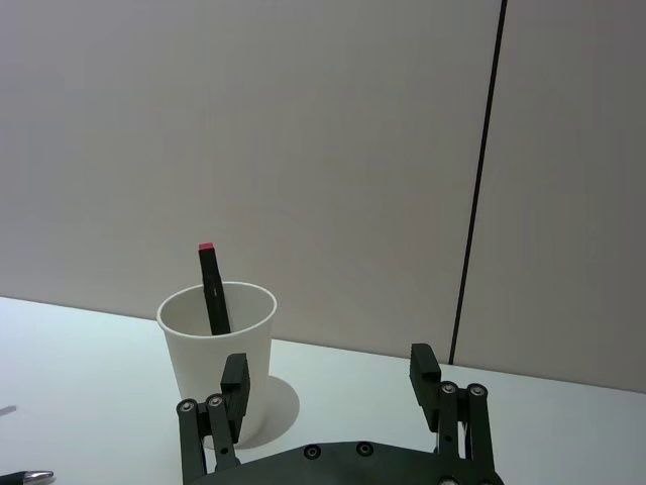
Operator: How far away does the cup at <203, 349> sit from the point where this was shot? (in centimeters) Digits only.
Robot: 27.4
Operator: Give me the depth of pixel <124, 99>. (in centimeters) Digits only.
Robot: 41.2
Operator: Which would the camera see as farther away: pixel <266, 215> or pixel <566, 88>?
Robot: pixel <266, 215>
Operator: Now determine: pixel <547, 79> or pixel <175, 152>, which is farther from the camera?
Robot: pixel <175, 152>
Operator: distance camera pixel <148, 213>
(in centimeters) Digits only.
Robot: 45.8
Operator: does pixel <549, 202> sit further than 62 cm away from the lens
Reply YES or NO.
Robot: NO
